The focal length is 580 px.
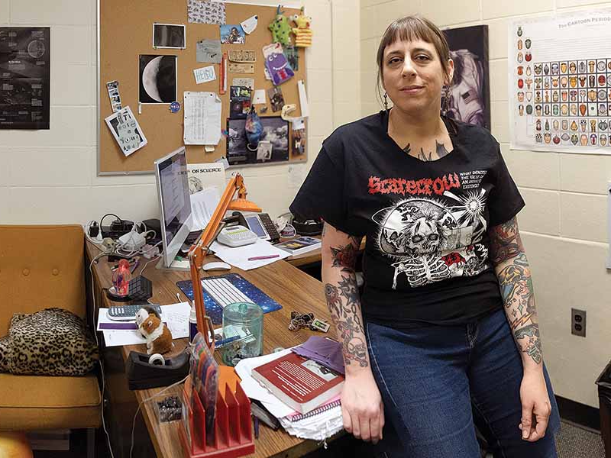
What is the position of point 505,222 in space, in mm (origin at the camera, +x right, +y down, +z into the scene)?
(510, -17, 1481)

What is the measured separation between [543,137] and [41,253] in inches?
90.9

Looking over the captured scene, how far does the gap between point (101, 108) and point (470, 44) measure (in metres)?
1.79

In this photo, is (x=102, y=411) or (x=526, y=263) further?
(x=102, y=411)

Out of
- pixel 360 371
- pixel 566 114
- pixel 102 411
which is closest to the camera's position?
pixel 360 371

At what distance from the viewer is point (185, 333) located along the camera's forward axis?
1668 millimetres

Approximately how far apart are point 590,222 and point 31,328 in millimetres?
2300

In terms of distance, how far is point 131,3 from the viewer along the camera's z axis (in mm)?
2726

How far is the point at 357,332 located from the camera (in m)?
1.36

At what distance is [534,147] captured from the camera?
264 centimetres

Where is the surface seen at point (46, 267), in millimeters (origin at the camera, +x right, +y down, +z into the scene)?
(-1166, 174, 2586)

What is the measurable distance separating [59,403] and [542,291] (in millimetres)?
2095

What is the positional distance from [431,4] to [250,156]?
122 cm

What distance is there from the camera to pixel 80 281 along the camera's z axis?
8.60 ft

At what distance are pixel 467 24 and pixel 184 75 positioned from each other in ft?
4.62

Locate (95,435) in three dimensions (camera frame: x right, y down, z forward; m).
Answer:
(-0.87, 0.86, 2.38)

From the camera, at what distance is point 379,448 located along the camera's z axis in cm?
132

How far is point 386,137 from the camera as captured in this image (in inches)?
55.4

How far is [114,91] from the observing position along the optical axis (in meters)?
2.73

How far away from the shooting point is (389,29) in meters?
1.42

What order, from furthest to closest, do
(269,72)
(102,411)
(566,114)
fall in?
(269,72)
(566,114)
(102,411)

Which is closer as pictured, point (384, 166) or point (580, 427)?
point (384, 166)
